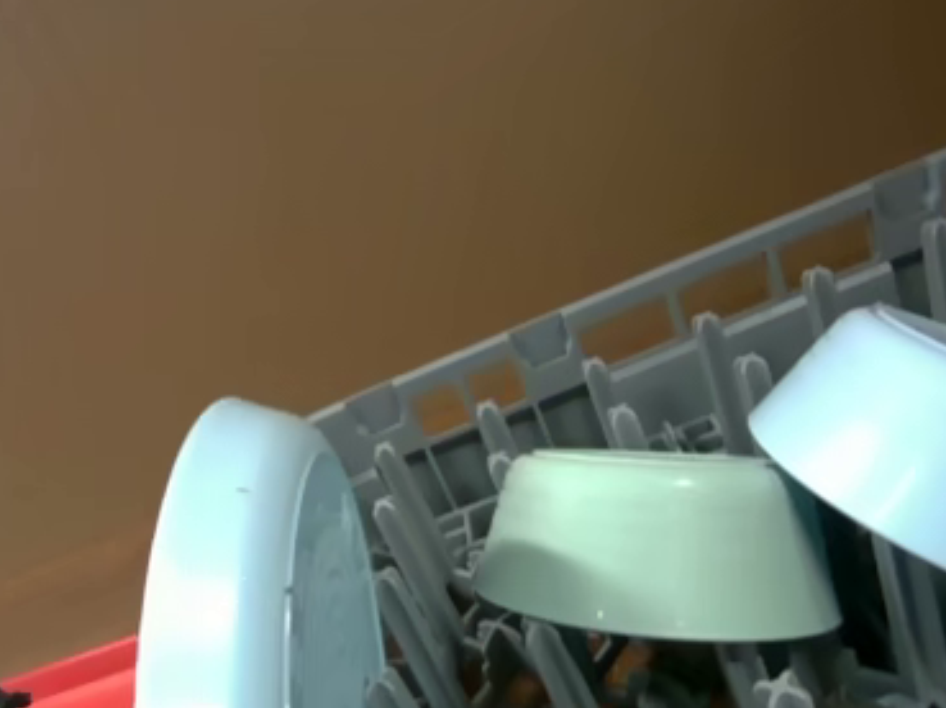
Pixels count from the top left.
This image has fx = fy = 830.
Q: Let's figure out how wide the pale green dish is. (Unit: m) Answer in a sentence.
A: The real-world width of the pale green dish is close to 0.052 metres.
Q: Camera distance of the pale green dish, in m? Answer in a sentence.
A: From the lens, the pale green dish is about 0.238 metres away.
